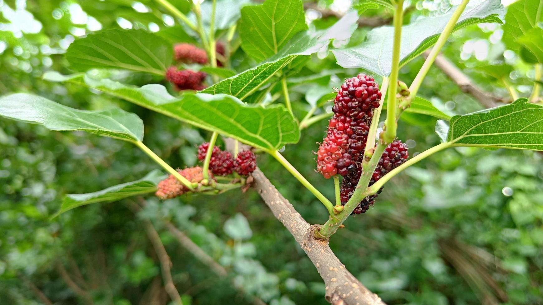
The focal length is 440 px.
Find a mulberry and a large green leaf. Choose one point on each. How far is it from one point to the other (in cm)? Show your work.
Mulberry: at (348, 126), depth ≈ 11.6 cm
Large green leaf: at (204, 111), depth ≈ 9.7 cm
Difference in the image plane ≈ 3.5 cm
Depth difference = 11.6 - 9.7 = 1.9 cm
Total distance = √(difference in the image plane² + depth difference²) = √(3.5² + 1.9²) = 4.0 cm
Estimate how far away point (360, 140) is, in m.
0.117
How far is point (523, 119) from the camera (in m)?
0.109
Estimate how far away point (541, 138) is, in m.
0.113
